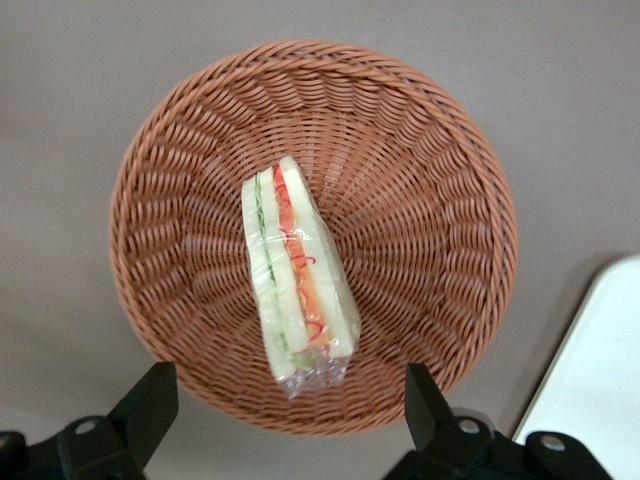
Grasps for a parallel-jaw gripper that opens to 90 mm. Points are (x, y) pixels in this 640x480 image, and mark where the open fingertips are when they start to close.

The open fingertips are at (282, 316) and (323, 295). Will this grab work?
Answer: No

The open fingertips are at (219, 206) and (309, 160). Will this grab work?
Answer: No

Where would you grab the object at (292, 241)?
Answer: [[252, 317], [349, 279]]

